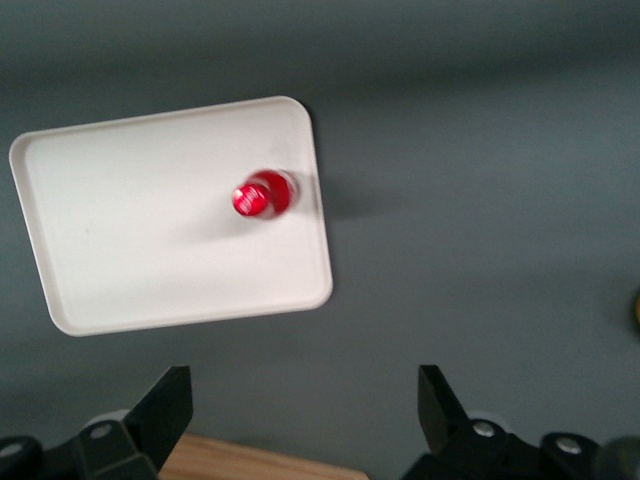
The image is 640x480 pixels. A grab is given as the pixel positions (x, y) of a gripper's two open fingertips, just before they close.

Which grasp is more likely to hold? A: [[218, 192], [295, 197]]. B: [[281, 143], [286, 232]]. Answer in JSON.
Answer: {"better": "A", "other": "slips"}

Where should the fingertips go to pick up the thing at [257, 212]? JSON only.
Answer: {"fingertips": [[250, 175], [267, 225]]}

